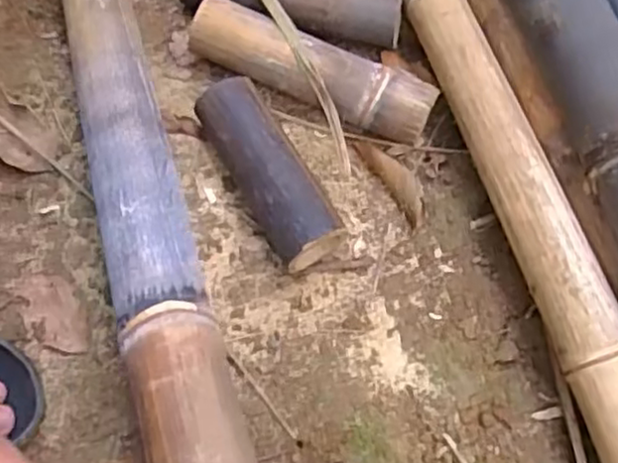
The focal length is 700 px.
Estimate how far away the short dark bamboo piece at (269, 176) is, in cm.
63.9
